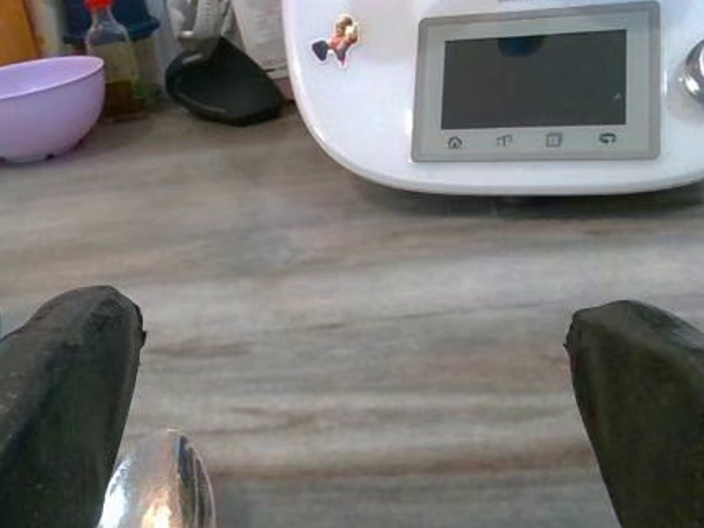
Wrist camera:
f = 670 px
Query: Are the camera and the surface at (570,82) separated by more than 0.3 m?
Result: Yes
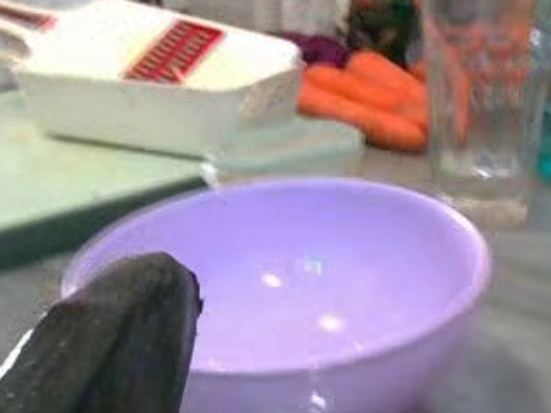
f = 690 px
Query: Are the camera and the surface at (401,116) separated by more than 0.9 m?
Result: No
